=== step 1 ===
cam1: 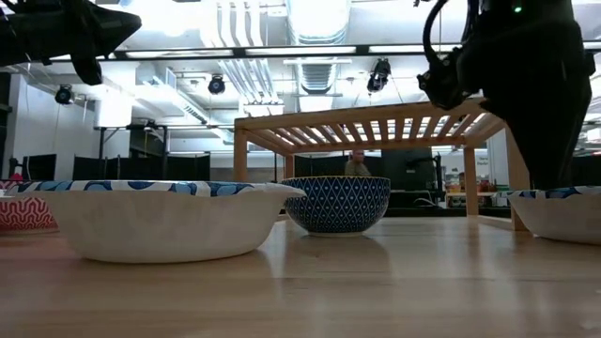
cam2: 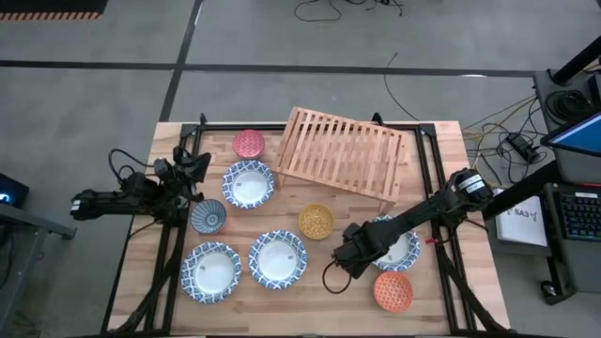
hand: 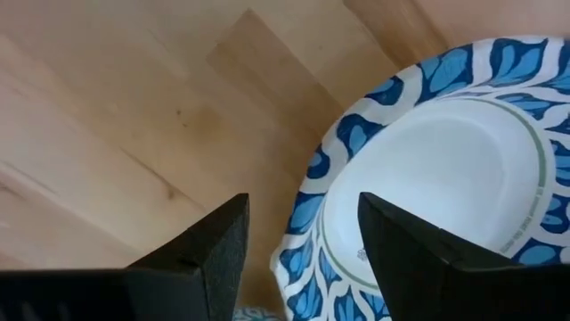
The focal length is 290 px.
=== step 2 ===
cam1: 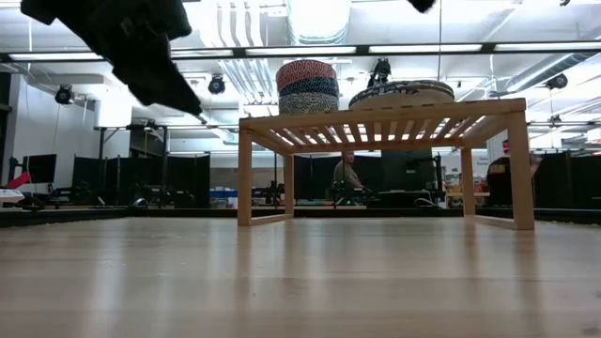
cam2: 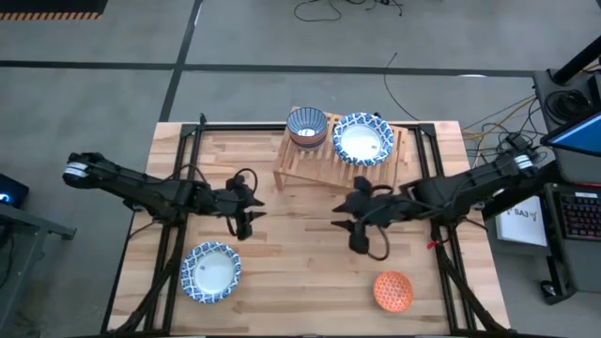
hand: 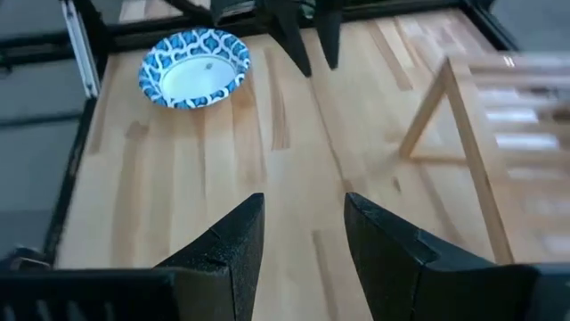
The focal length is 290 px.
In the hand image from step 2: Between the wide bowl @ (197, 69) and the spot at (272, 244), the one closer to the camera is the spot at (272, 244).
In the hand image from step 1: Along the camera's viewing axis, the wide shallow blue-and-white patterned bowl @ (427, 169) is 0.169 m out.
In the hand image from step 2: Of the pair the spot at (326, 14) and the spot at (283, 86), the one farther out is the spot at (283, 86).
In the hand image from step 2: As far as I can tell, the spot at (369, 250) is 0.085 m from the camera.
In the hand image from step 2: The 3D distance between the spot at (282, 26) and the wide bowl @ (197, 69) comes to 0.321 m.
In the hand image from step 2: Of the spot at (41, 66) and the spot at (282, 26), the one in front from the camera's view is the spot at (282, 26).
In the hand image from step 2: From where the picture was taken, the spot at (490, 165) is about 0.223 m away.
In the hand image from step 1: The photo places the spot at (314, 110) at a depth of 0.150 m.
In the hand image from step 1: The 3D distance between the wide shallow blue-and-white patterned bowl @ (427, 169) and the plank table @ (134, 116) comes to 0.162 m.
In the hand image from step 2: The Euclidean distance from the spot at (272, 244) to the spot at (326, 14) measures 0.270 m.
